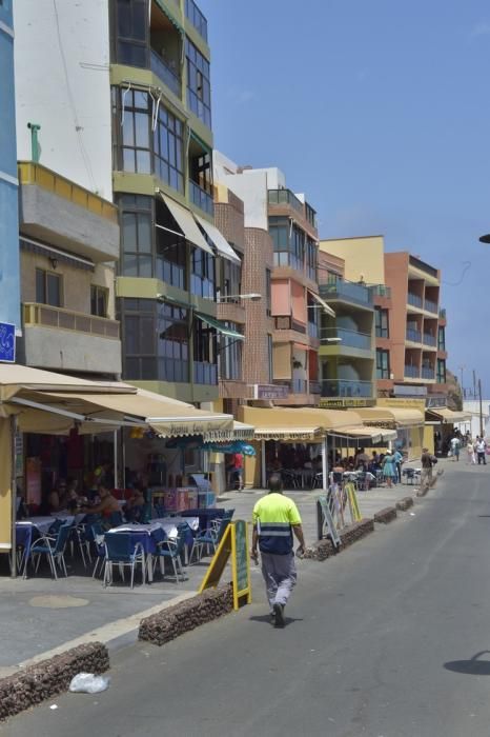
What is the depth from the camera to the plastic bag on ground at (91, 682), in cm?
775.4
